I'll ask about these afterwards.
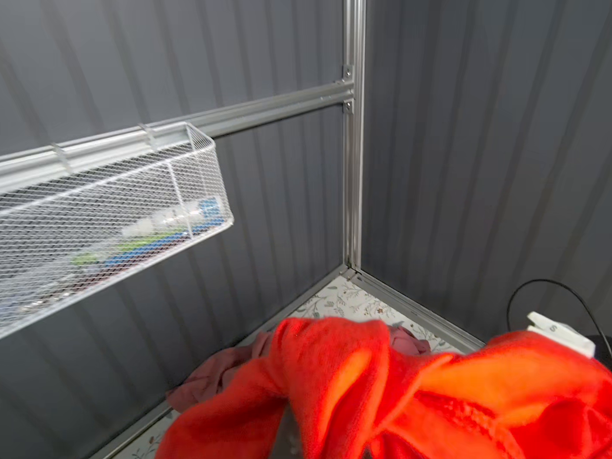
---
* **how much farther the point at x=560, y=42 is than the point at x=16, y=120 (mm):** 53
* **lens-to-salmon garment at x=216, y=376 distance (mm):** 583
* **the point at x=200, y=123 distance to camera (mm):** 449
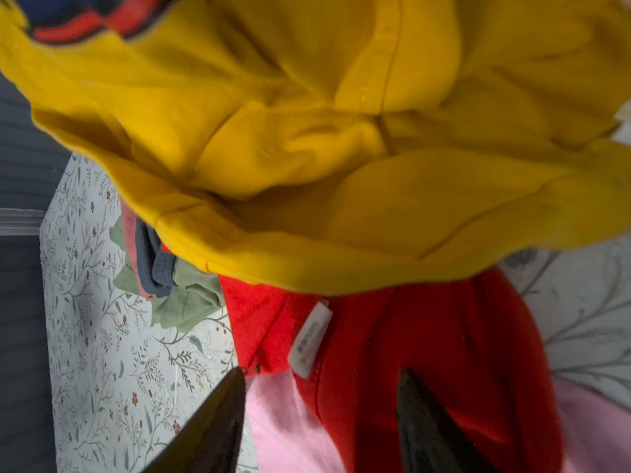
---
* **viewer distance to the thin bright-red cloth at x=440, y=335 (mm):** 94
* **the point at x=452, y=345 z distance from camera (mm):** 94
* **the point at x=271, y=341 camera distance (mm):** 137
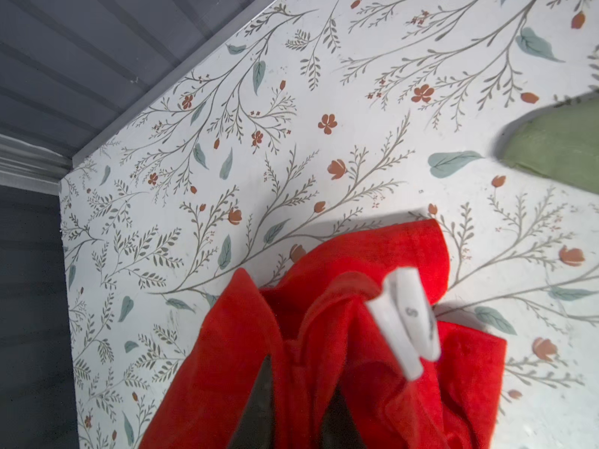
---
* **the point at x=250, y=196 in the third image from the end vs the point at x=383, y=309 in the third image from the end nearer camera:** point at x=250, y=196 in the third image from the end
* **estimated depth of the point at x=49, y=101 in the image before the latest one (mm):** 133
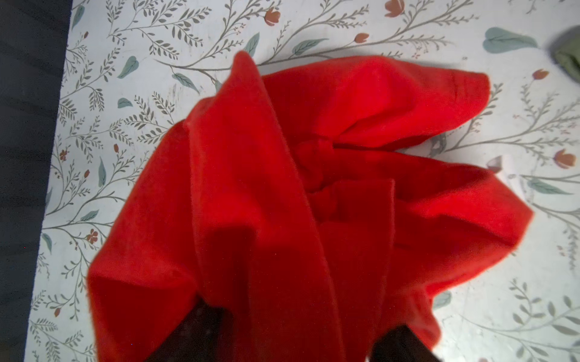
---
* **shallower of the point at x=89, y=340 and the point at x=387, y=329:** point at x=387, y=329
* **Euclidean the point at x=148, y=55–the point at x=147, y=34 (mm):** 24
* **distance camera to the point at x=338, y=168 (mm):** 127
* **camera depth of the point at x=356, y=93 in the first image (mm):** 648
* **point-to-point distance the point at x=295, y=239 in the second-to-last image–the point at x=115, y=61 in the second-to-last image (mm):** 308
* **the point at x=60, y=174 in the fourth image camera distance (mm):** 246
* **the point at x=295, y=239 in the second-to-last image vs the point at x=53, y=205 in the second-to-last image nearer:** point at x=295, y=239 in the second-to-last image
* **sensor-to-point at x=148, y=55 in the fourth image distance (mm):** 225
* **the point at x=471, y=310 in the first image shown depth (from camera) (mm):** 659
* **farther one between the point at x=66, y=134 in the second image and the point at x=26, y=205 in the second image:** point at x=26, y=205 in the second image
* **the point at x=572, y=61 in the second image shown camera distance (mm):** 77
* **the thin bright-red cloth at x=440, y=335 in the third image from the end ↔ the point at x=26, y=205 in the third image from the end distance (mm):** 962
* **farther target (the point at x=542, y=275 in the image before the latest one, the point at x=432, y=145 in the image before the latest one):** point at x=432, y=145 in the image before the latest one
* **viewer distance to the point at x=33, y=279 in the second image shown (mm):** 679
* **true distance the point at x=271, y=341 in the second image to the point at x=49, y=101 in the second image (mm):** 158
